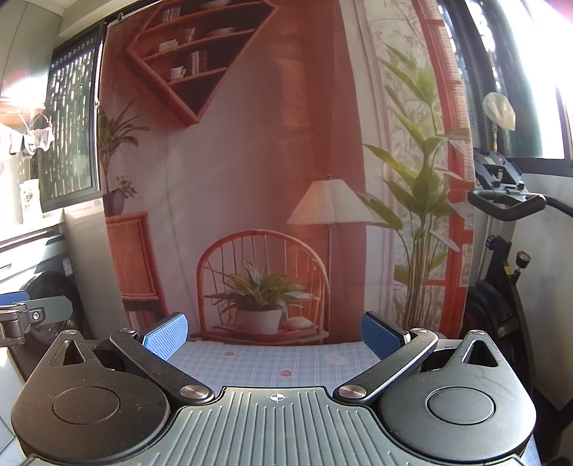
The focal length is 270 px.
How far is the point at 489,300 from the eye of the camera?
2.328 ft

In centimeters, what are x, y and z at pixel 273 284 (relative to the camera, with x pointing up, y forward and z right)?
(-9.9, 79.5, -0.9)

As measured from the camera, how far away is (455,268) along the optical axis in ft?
2.380

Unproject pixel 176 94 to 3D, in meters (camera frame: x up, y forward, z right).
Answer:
(0.472, 0.670, -0.301)

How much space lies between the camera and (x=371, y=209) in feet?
2.335

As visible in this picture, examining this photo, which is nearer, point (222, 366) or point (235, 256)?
point (222, 366)

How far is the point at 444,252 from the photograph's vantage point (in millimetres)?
718

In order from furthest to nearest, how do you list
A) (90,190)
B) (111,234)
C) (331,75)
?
(90,190)
(111,234)
(331,75)

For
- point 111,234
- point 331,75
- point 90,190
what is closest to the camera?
point 331,75

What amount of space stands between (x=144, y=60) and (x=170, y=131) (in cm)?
30.7

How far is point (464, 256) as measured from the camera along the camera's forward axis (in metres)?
0.713

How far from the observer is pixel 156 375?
6.1cm

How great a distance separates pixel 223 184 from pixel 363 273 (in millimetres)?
483

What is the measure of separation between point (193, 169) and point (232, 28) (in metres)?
0.467

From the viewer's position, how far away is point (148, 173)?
73.8cm

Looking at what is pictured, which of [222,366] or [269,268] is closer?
[222,366]

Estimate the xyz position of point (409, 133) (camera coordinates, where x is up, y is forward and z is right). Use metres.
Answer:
(0.334, 0.643, 0.380)

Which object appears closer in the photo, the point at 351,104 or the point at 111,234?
the point at 351,104

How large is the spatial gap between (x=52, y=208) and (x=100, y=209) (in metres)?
0.448

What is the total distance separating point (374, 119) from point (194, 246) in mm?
645

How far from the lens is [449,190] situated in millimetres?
668

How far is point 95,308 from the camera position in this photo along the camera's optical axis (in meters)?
1.352

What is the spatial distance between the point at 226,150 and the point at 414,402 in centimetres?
74.9
